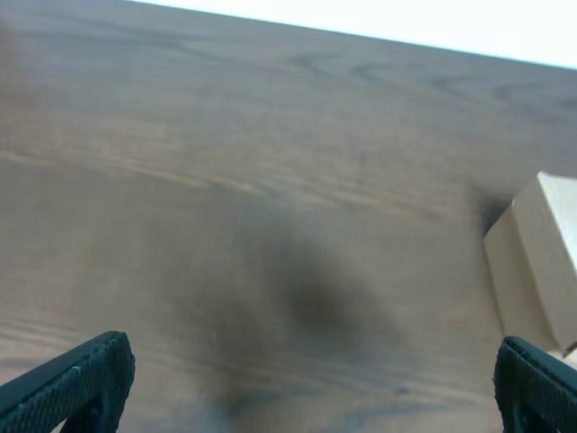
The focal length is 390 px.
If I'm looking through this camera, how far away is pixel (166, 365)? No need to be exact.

~0.30 metres.

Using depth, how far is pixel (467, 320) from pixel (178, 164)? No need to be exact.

~0.32 metres.

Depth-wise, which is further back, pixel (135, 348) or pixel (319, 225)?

Pixel (319, 225).

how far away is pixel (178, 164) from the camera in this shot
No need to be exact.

~0.42 metres.

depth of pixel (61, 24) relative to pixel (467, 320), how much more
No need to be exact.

~0.23 metres.

